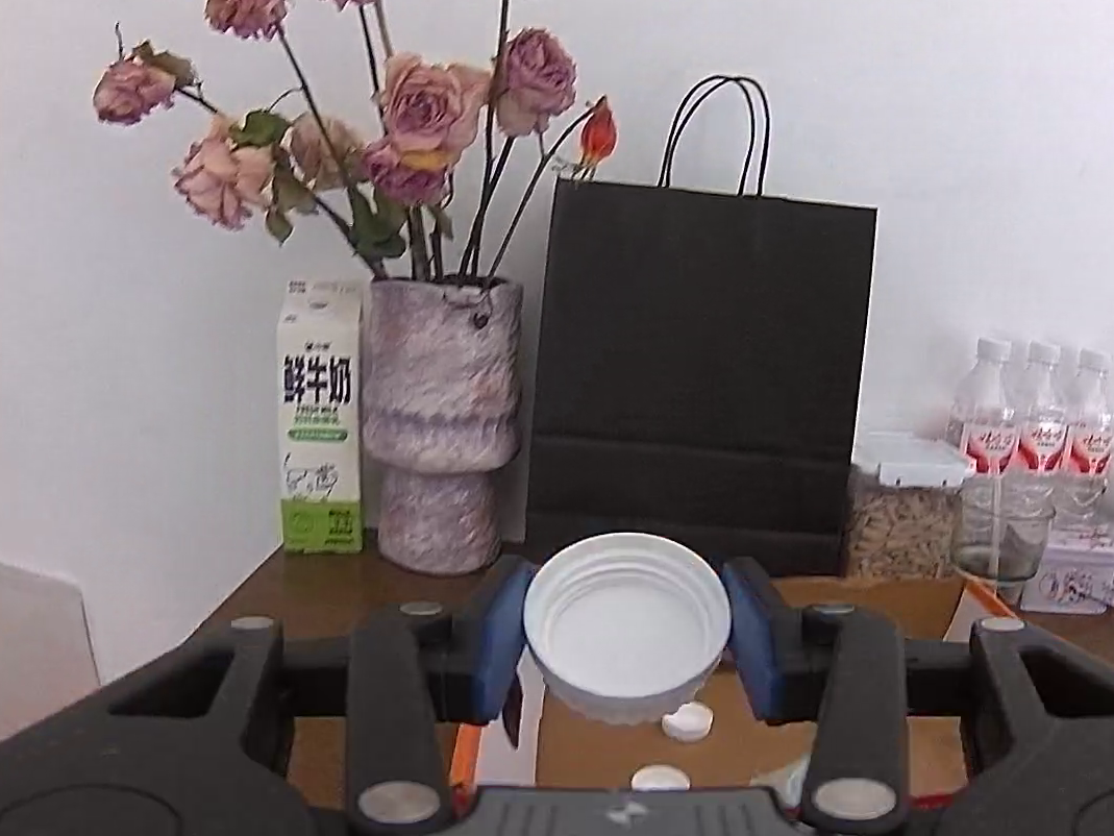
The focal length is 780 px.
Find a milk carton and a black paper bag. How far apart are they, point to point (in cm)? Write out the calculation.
Milk carton: pixel (319, 415), depth ≈ 61.3 cm
Black paper bag: pixel (702, 372), depth ≈ 59.5 cm
Difference across the image ≈ 31.6 cm
Depth difference = 61.3 - 59.5 = 1.8 cm
Distance = √(difference across the image² + depth difference²) = √(31.6² + 1.8²) = 31.7 cm
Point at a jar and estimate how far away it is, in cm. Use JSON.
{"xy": [906, 505], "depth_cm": 61.1}
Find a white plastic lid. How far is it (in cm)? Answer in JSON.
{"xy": [624, 623], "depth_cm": 13.3}
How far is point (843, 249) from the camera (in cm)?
57.0
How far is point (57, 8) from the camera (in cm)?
63.0
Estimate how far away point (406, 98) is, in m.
0.454
